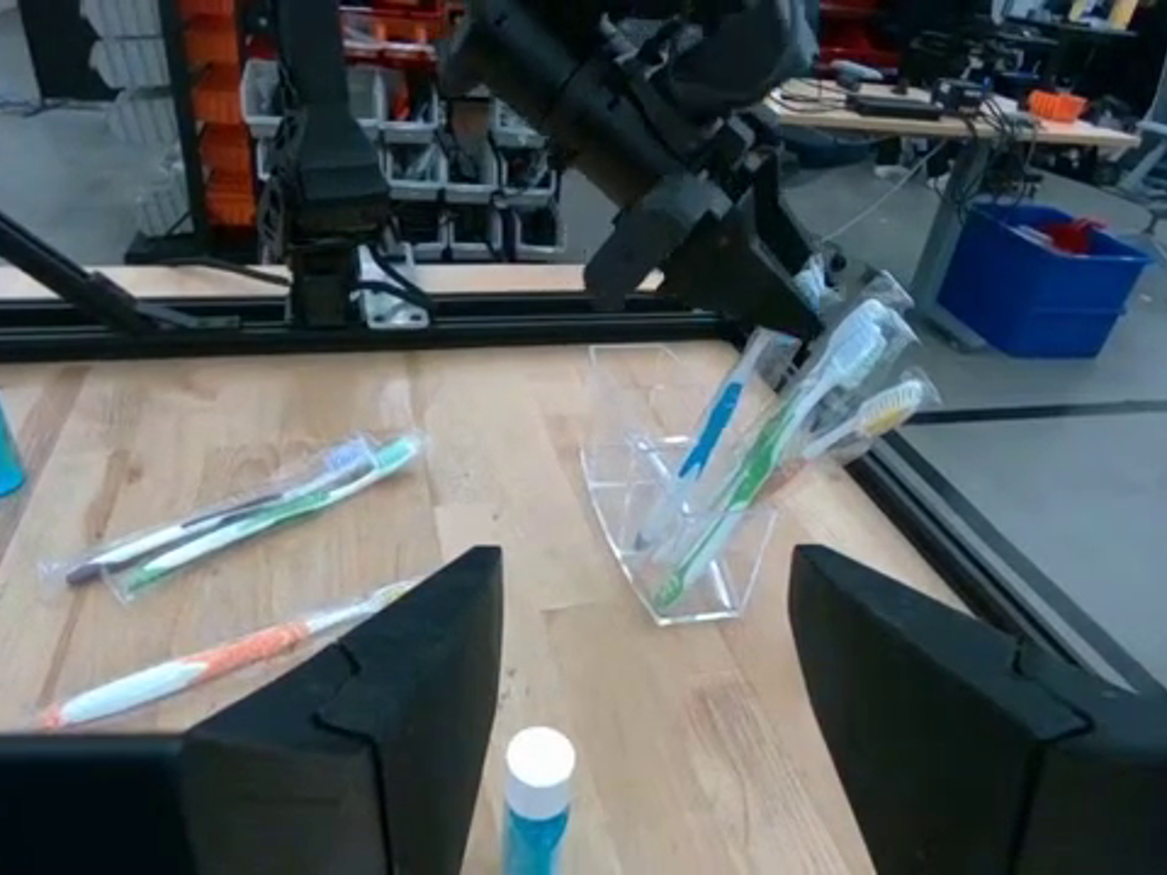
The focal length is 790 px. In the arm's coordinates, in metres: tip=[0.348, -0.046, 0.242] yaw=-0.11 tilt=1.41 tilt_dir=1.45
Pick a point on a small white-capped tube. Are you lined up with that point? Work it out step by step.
Small white-capped tube: at (536, 786)
Spot straight below the gripper: below the picture
Gap right in the picture ~ -0.009 m
Gap up in the picture ~ 0.076 m
Picture right, in the arm's axes = (cos(yaw), sin(yaw)) = (cos(-0.11), sin(-0.11)) = (0.994, -0.110)
Picture up, in the arm's axes = (-sin(yaw), cos(yaw)) = (0.110, 0.994)
Move = gap right * picture right + gap up * picture up = -0.009 * (0.994, -0.110) + 0.076 * (0.110, 0.994) = (-0.001, 0.077) m
Goal = tip + move = (0.348, -0.046) + (-0.001, 0.077) = (0.347, 0.031) m
Length of the move = sqrt((-0.001)**2 + 0.077**2) = 0.077 m
Lined up (within 0.02 m)? 0.077 >= 0.02, so no
